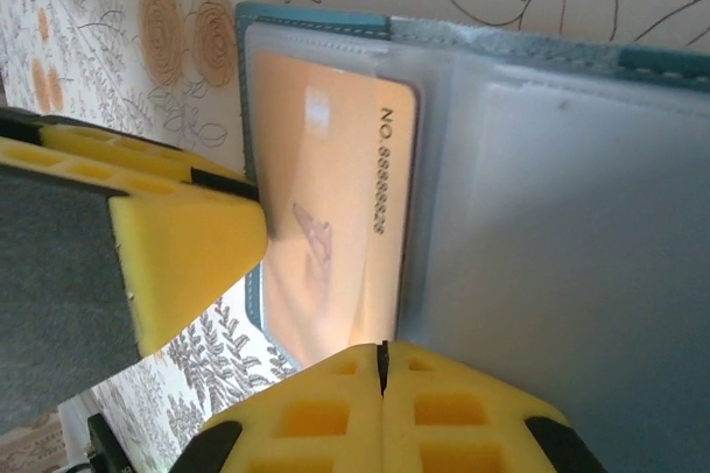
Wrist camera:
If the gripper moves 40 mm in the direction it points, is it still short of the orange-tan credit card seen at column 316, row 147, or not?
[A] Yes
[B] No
B
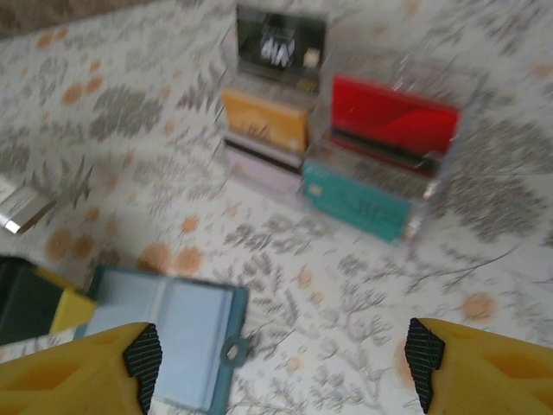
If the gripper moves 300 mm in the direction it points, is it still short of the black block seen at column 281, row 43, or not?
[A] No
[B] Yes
A
